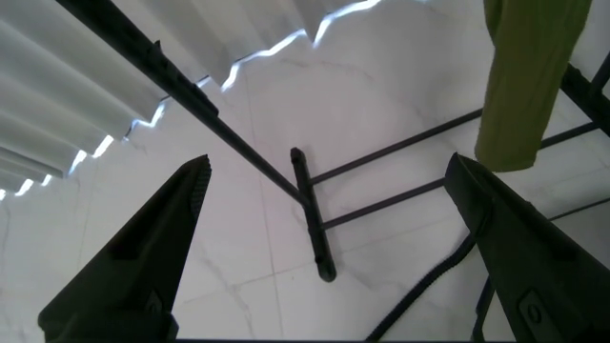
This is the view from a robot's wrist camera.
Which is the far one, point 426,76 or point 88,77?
point 88,77
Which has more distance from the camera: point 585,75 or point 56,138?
point 56,138
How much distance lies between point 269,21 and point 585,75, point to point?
~957 millimetres
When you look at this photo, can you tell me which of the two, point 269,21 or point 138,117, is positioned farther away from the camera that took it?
point 138,117
